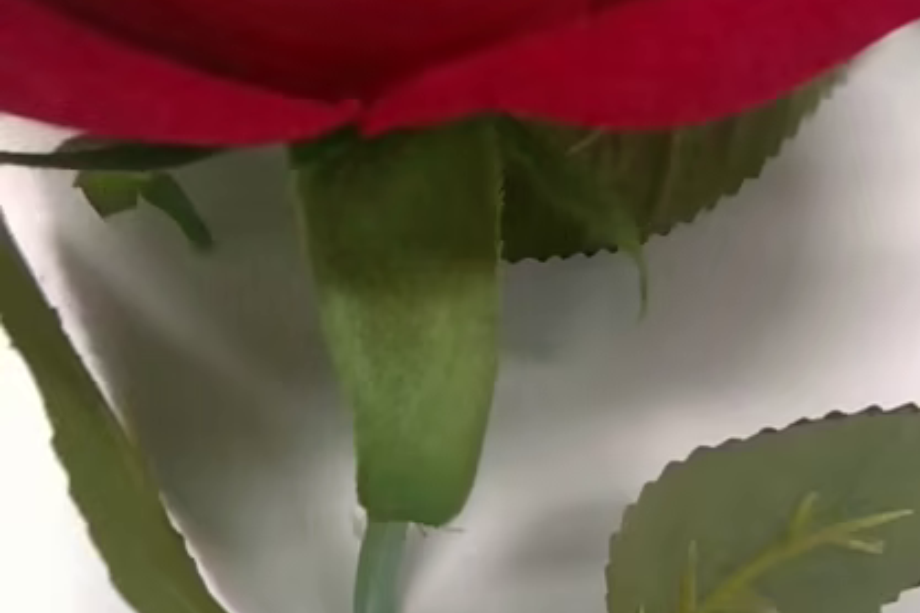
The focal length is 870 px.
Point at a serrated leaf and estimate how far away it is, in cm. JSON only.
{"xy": [832, 525], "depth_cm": 8.5}
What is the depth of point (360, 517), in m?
0.10
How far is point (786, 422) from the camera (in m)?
0.10
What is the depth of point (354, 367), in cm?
6.4
